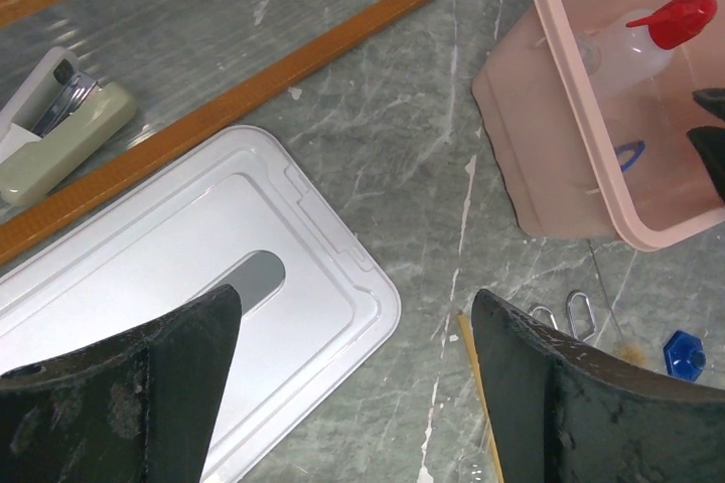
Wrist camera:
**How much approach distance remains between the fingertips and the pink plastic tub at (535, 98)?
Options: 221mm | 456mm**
221mm

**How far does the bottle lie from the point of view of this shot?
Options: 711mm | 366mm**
366mm

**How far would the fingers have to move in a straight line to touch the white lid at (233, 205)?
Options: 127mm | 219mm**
219mm

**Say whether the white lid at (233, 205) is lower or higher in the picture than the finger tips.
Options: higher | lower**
higher

